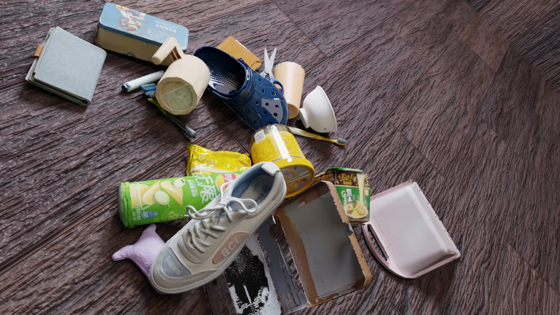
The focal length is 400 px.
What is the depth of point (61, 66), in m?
0.69
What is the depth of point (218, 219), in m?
0.52
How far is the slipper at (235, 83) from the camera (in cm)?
84.5
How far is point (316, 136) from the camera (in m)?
0.96
